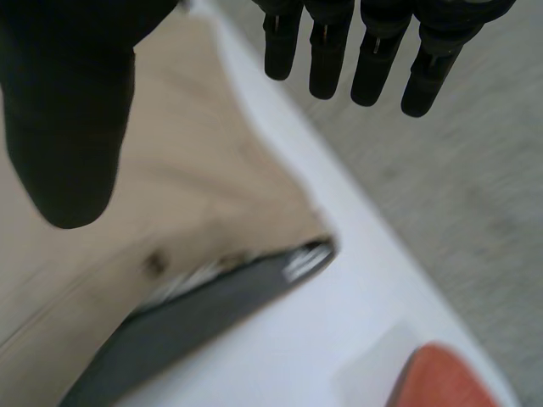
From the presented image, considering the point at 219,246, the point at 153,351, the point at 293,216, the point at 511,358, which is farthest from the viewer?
the point at 511,358

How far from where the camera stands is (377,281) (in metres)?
0.50

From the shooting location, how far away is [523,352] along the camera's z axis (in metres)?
0.56

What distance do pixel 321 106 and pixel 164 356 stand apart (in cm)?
59.3

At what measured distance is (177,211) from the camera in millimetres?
327

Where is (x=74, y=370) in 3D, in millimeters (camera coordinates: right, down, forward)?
(-117, 102, 199)

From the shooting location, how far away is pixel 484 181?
553mm

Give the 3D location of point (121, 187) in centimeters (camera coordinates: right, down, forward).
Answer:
(-13.3, -1.2, 30.3)

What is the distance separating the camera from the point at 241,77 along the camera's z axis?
0.64 metres

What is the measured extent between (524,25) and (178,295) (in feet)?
2.00

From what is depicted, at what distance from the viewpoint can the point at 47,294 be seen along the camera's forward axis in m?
0.21

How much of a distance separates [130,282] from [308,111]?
0.57m

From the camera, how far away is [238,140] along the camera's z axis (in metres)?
0.49

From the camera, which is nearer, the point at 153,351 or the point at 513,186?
the point at 153,351

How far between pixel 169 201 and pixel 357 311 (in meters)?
0.26

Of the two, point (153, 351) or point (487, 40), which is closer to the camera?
point (153, 351)

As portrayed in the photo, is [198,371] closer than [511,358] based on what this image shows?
Yes

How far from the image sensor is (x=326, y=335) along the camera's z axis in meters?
0.35

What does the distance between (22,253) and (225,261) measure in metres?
0.16

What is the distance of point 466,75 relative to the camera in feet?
1.80

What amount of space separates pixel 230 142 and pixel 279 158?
100 mm

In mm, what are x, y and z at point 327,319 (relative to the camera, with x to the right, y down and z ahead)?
(65, 131, 369)

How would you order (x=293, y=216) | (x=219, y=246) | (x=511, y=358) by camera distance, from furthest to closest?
(x=511, y=358) → (x=293, y=216) → (x=219, y=246)
